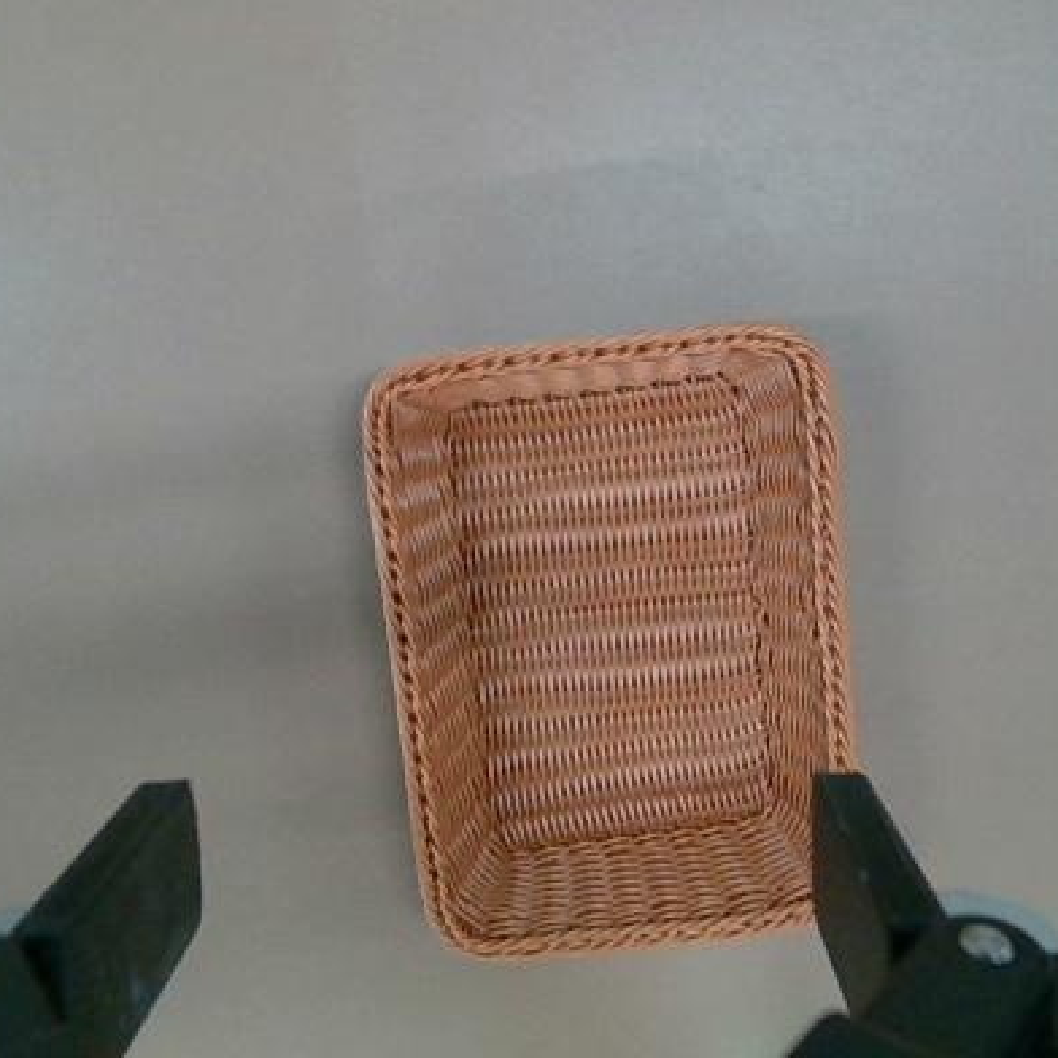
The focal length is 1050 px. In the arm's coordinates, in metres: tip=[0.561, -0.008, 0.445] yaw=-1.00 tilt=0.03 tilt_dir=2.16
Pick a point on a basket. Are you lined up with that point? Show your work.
Basket: pixel (608, 511)
Where the gripper would land: (570, 430)
Offset right in the image ≈ 0.021 m
Offset up in the image ≈ -0.048 m
Image right, in the arm's axes = (cos(yaw), sin(yaw)) = (cos(-1.00), sin(-1.00)) = (0.540, -0.841)
Image up, in the arm's axes = (-sin(yaw), cos(yaw)) = (0.841, 0.540)
Move = offset right · image right + offset up · image up = 0.021 · (0.540, -0.841) + (-0.048) · (0.841, 0.540) = (-0.029, -0.044) m
Target = tip + move = (0.561, -0.008) + (-0.029, -0.044) = (0.532, -0.052) m
Distance to move = √((-0.029)² + (-0.044)²) = 0.053 m
Lined up (within 0.02 m)? 0.053 ≥ 0.02, so no
